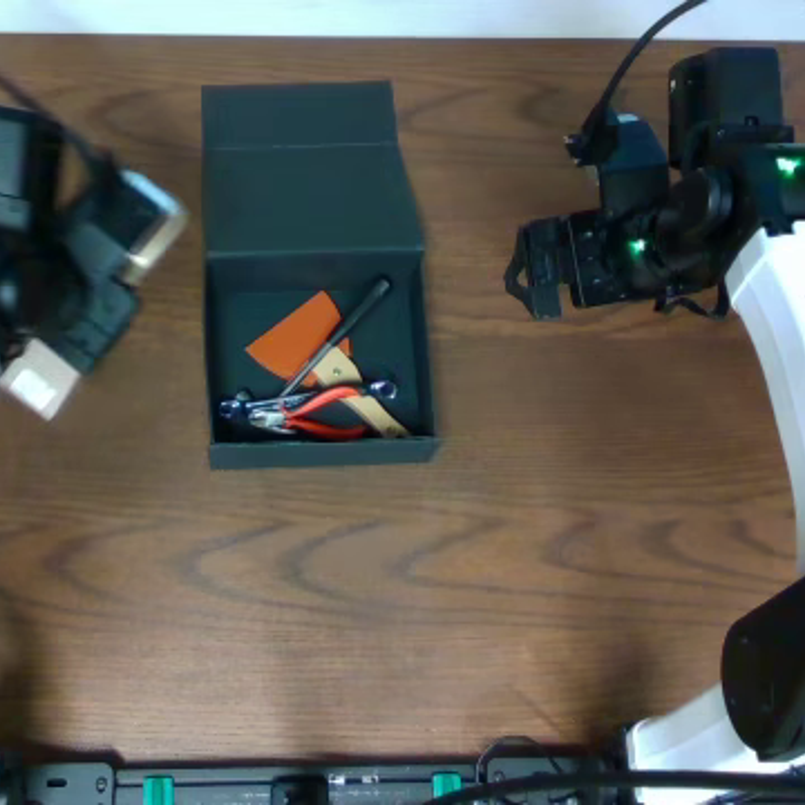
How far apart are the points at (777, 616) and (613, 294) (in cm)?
28.7
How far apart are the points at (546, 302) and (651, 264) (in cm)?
8.0
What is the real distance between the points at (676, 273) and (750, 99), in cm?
11.3
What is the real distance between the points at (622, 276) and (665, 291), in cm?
4.1
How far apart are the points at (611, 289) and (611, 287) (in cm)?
0.2
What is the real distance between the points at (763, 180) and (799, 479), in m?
0.15
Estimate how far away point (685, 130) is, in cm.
61.4
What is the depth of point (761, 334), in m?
0.52
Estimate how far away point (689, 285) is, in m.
0.71
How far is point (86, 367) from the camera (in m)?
0.68
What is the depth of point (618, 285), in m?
0.70
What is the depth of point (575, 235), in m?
0.69
